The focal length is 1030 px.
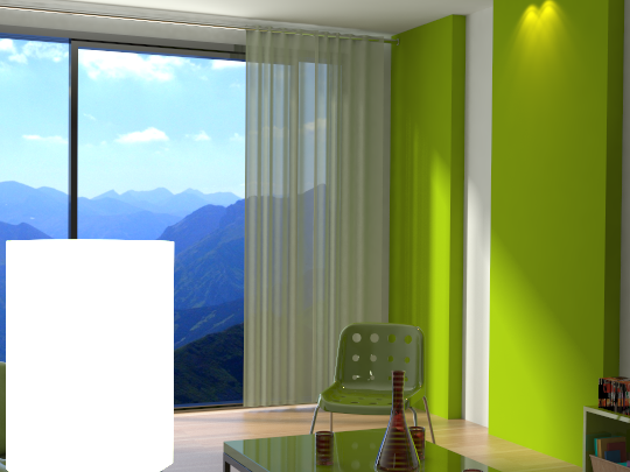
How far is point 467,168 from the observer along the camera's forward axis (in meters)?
6.68

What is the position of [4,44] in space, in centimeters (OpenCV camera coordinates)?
(-367, -226, 1246)

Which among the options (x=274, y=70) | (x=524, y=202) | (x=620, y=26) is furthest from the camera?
(x=274, y=70)

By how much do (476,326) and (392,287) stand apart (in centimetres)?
103

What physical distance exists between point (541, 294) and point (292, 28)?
8.90 ft

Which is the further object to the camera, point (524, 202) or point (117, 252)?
point (524, 202)

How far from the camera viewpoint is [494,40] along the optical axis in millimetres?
6195

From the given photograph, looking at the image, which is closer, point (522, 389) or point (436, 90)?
point (522, 389)

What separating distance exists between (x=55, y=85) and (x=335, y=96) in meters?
6.46

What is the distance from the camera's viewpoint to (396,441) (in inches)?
145

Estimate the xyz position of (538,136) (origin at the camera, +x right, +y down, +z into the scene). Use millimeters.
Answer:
(1255, -557, 5757)

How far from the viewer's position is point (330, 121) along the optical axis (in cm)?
722

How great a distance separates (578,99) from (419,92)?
182 cm

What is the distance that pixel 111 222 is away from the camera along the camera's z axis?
12899 mm

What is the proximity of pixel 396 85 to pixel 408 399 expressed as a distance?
3131 millimetres

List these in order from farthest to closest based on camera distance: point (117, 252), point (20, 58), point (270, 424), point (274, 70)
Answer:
point (20, 58) → point (274, 70) → point (270, 424) → point (117, 252)

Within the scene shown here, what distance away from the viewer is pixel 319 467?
393 cm

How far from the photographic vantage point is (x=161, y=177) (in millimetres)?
13005

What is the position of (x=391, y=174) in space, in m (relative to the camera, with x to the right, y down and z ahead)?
(0.56, -0.45, 7.49)

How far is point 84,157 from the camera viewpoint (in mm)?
12802

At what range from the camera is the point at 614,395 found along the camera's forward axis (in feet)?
16.1

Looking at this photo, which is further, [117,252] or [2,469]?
[2,469]

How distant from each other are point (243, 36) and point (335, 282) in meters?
1.80
